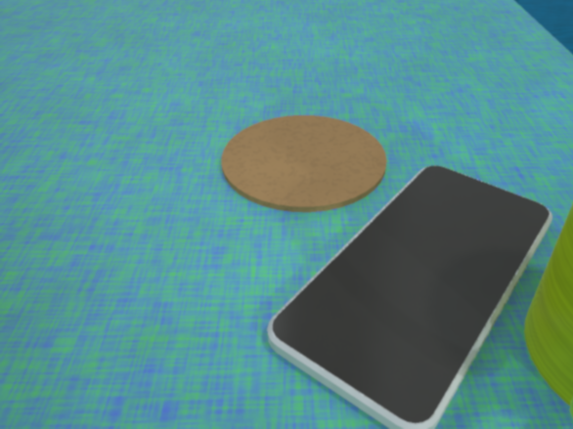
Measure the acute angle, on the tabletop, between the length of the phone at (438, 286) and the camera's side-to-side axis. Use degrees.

51

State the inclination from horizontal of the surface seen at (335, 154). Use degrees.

0

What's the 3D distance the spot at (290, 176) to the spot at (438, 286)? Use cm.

11.4

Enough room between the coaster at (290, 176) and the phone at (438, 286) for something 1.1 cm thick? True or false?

true

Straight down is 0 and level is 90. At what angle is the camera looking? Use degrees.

50

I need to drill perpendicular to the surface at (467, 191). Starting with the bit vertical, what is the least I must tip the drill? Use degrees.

0

